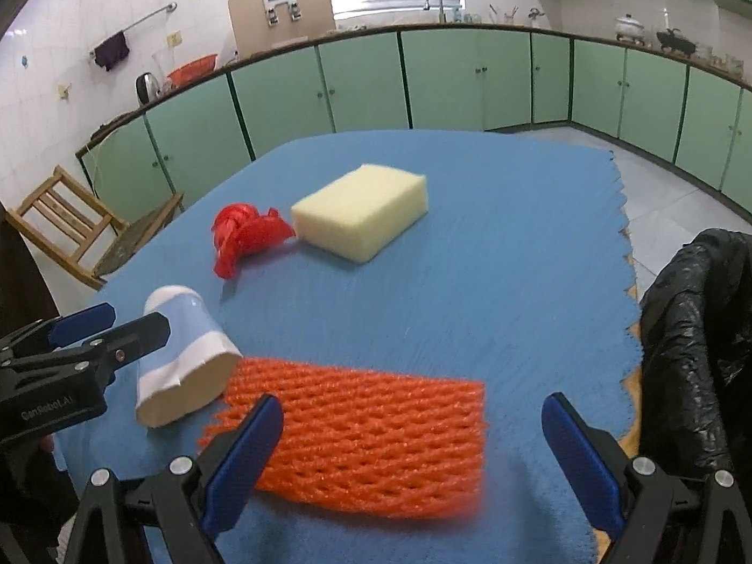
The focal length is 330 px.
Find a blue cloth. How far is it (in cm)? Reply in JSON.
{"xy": [503, 289], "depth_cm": 20.0}
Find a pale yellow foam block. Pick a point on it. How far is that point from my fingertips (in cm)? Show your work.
Where the fingertips would meet: at (417, 399), depth: about 12.9 cm
Pale yellow foam block: at (353, 217), depth: about 21.8 cm
Forward = object depth - fingertip depth = 21.8 - 12.9 = 8.9 cm
Right of the fingertips: about -4.3 cm
Down from the fingertips: about -9.9 cm
Distance = sqrt(forward^2 + right^2 + down^2) = sqrt(8.9^2 + (-4.3)^2 + (-9.9)^2) = 14.0 cm
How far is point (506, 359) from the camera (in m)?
0.165
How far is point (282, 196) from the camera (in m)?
0.346
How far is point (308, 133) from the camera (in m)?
1.395
